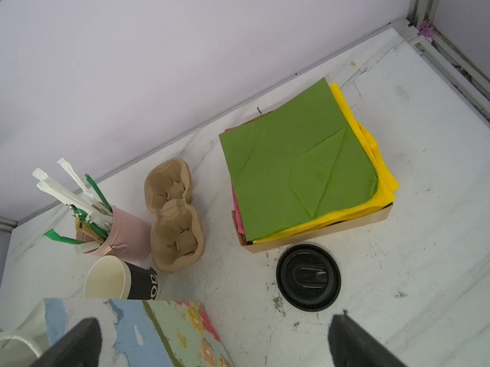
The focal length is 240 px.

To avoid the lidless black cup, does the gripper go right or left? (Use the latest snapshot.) right
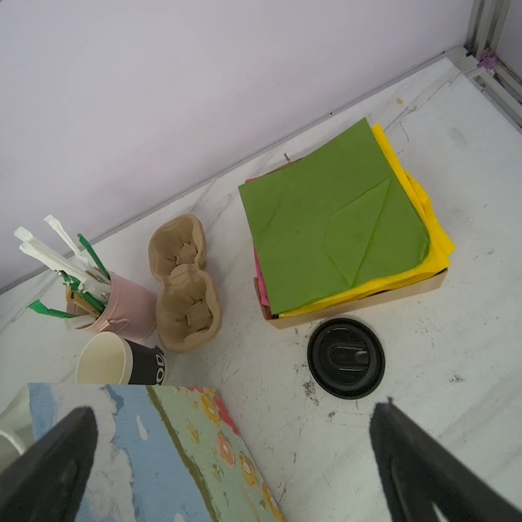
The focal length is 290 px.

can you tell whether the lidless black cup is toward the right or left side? left
